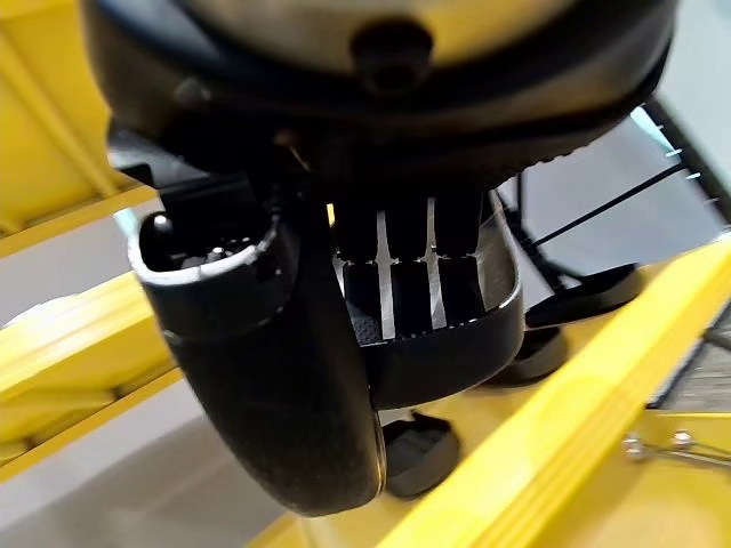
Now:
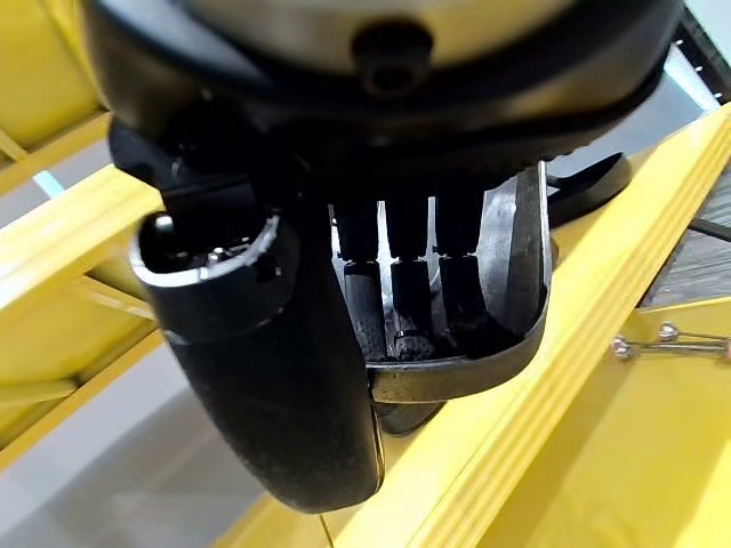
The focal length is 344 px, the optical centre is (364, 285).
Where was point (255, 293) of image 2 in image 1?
on the gripper
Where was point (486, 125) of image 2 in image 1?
on the gripper
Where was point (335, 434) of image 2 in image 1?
on the gripper
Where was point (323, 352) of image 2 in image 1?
on the gripper
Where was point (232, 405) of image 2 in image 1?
on the gripper
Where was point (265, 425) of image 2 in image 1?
on the gripper
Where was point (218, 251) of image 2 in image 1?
on the gripper
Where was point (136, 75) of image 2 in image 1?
on the gripper
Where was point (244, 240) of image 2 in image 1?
on the gripper
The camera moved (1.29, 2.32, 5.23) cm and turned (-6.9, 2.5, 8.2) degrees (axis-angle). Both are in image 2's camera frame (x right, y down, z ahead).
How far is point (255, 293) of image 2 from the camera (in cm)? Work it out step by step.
In image 1: it moves with the camera, so can't triangulate
Depth: about 5.2 cm
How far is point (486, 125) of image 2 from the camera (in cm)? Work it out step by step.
In image 1: it moves with the camera, so can't triangulate
Depth: about 5.1 cm
